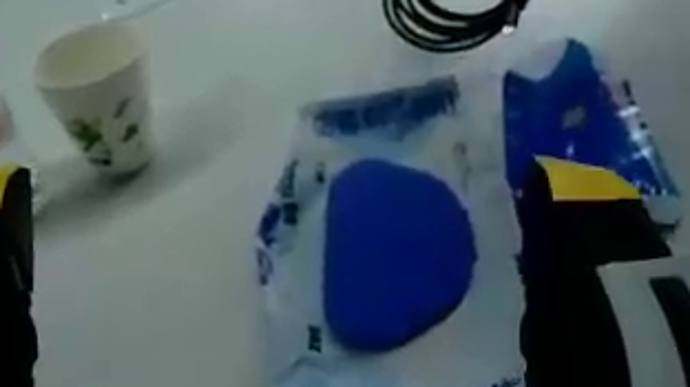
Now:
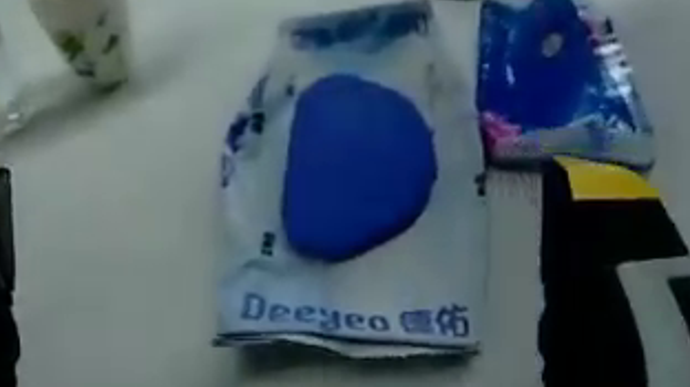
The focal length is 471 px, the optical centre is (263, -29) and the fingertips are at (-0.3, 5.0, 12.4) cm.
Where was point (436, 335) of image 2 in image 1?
out of view
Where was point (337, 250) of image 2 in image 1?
[385, 340]
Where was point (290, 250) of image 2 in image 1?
[337, 344]
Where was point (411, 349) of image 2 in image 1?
out of view
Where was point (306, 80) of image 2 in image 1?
[336, 166]
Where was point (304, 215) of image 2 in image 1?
[347, 305]
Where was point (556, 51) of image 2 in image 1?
[580, 121]
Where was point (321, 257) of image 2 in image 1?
[370, 348]
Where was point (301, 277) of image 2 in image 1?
[354, 370]
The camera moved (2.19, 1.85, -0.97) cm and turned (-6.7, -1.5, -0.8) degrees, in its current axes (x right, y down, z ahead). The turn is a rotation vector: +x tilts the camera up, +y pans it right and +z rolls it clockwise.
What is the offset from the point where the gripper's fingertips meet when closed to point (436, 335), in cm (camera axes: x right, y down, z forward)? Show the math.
Match in image 1: out of view, so can't triangulate
Depth by eye ≈ 12.9 cm
Right of the camera ≈ 6.5 cm
Down from the camera ≈ 13.8 cm
Offset = (right, down, depth) − fingertips = (6.5, 13.8, 12.9) − (-0.3, 5.0, 12.4) = (6.8, 8.8, 0.5) cm
Between the fingers? no
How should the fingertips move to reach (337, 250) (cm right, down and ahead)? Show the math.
Match in image 1: (385, 340)
Lens distortion: too large to triangulate
Depth by eye ≈ 17.4 cm
Right of the camera ≈ 3.1 cm
Down from the camera ≈ 12.0 cm
Offset = (right, down, depth) − fingertips = (3.1, 12.0, 17.4) − (-0.3, 5.0, 12.4) = (3.4, 7.0, 5.0) cm
Between the fingers? no
